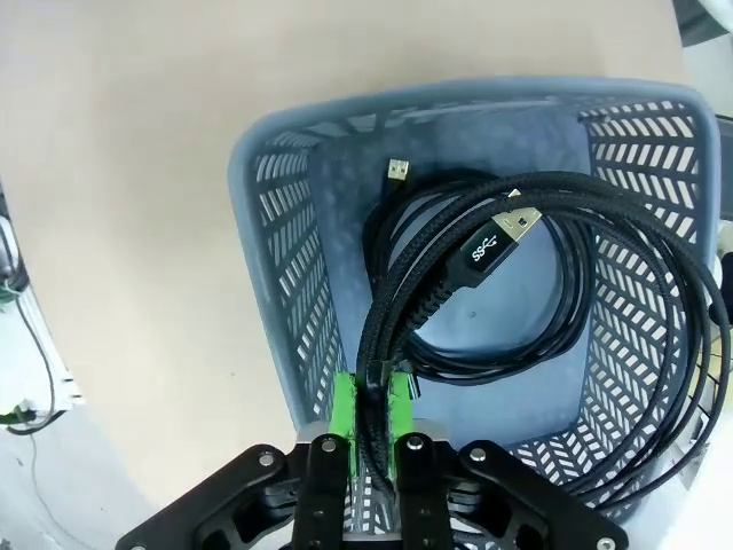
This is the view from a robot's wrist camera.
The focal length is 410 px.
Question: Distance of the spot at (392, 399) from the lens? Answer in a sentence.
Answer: Relative to the camera, the spot at (392, 399) sits at a depth of 12.7 cm.

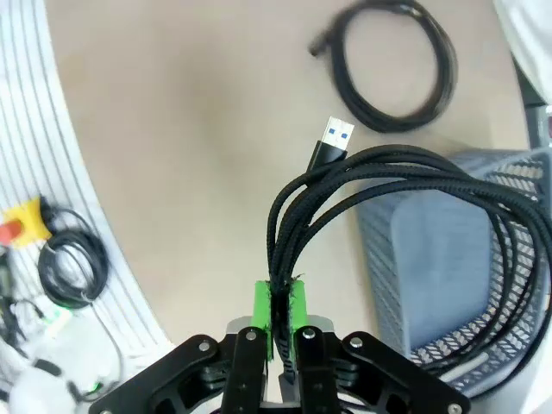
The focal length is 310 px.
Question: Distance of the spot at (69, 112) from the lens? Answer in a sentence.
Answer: Relative to the camera, the spot at (69, 112) sits at a depth of 29.8 cm.

